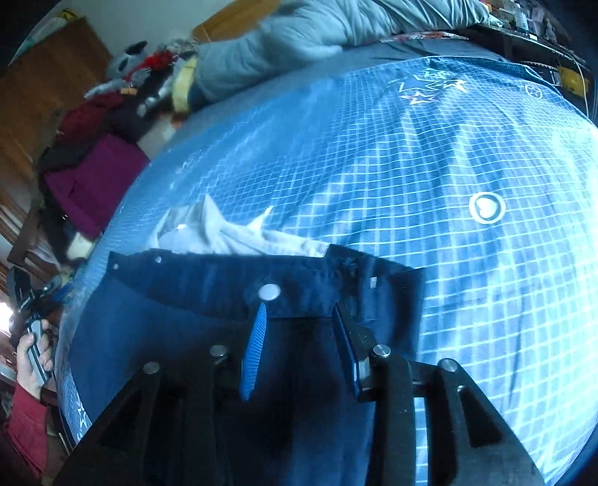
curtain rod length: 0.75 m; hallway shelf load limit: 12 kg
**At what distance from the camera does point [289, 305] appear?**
17.0 cm.

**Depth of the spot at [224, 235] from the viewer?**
26.6 cm.

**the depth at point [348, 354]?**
8.2 cm.

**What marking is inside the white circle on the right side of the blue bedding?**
A heart shape

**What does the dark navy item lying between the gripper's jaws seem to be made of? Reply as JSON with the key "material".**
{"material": "fabric"}

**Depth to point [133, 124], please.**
90.9 cm.

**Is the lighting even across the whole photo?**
No, the right side of the bed is brightly lit while the clothes pile on the left is dimmer.

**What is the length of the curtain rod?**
The curtain rod is 0.75 m long.

